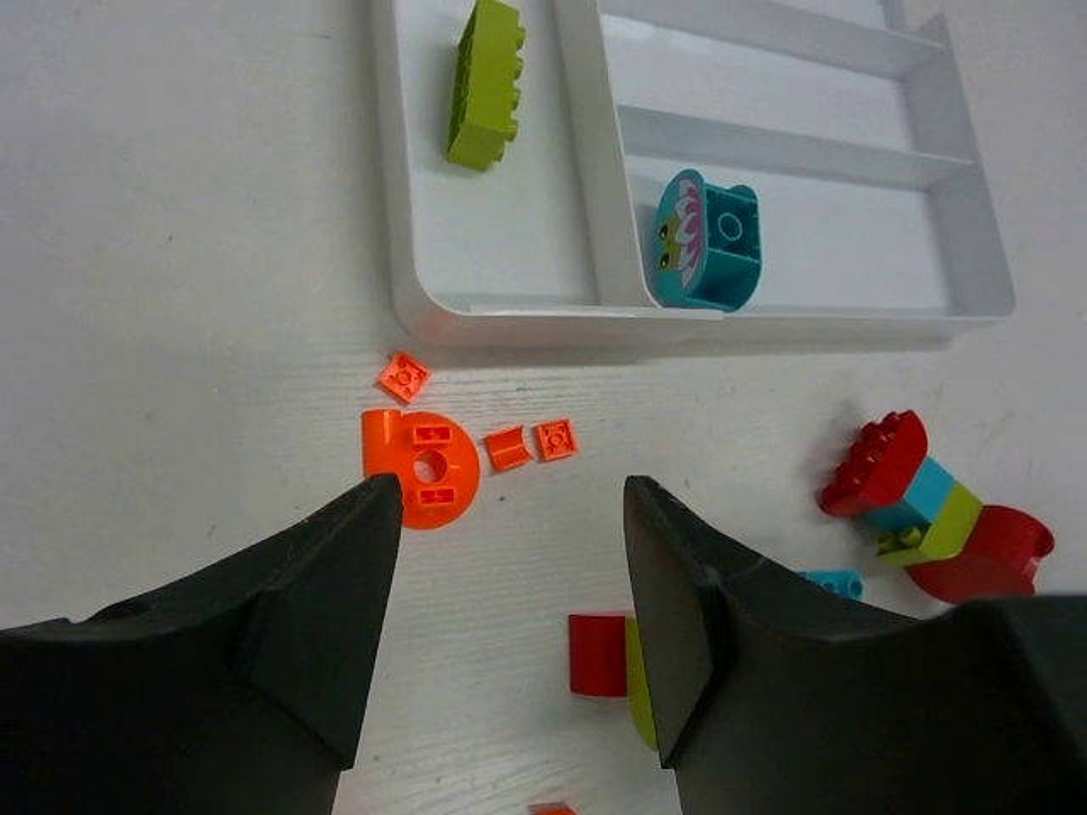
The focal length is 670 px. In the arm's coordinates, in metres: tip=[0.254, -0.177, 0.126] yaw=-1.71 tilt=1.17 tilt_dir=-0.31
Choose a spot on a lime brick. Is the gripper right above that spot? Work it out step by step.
Lime brick: pixel (484, 84)
Where the gripper would land: (414, 530)
Offset right in the image ≈ 0.013 m
Offset up in the image ≈ 0.181 m
Image right, in the arm's axes = (cos(yaw), sin(yaw)) = (cos(-1.71), sin(-1.71)) = (-0.139, -0.990)
Image up, in the arm's axes = (-sin(yaw), cos(yaw)) = (0.990, -0.139)
Move = offset right × image right + offset up × image up = 0.013 × (-0.139, -0.990) + 0.181 × (0.990, -0.139) = (0.177, -0.038) m
Target = tip + move = (0.254, -0.177) + (0.177, -0.038) = (0.431, -0.215) m
Distance to move = √(0.177² + (-0.038)²) = 0.181 m
Lined up (within 0.02 m)? 0.181 ≥ 0.02, so no
